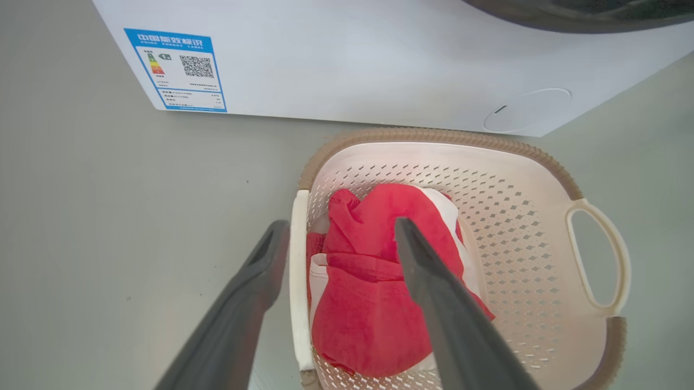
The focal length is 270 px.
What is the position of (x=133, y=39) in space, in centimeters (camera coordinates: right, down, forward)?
(-18.2, -12.6, 21.7)

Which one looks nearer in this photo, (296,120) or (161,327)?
(161,327)

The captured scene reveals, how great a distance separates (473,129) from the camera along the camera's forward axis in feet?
1.299

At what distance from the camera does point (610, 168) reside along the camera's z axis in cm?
55.8

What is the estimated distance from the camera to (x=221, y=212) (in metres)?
0.315

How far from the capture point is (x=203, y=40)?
0.225 metres

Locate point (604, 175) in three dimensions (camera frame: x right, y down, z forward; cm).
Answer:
(56.1, -2.1, 54.4)

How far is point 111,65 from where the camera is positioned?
1.116 ft

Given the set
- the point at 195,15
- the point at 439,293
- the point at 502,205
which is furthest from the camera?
the point at 502,205

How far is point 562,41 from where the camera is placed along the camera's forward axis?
0.791 ft

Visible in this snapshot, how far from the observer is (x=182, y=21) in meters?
0.207

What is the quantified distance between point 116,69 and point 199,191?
211 mm

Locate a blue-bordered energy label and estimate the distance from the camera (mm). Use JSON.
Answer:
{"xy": [176, 71], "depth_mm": 255}

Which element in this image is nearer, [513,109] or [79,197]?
[79,197]

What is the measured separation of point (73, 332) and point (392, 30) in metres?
0.419

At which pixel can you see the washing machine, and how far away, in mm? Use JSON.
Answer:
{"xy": [353, 60], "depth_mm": 257}

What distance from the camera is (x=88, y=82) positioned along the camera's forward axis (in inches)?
12.80

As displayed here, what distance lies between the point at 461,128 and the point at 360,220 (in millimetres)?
237

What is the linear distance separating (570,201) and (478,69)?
16.8cm
